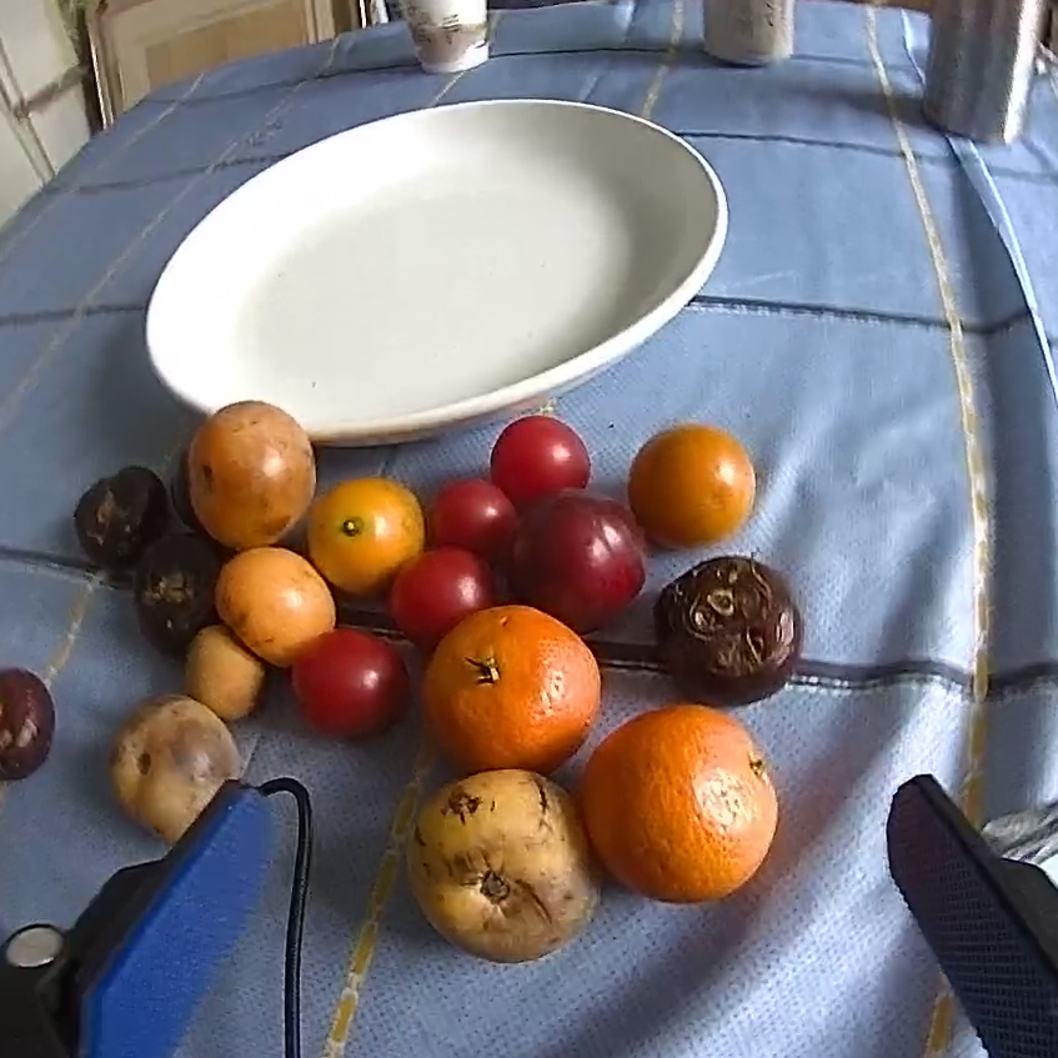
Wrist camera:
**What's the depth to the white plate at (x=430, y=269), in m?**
0.325 metres

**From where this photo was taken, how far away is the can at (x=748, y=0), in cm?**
40.8 centimetres

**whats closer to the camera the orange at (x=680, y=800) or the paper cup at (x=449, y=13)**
the orange

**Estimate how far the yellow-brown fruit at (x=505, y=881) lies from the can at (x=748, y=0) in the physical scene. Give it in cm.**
53.3 centimetres

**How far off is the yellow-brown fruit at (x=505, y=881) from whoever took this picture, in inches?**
6.2 inches

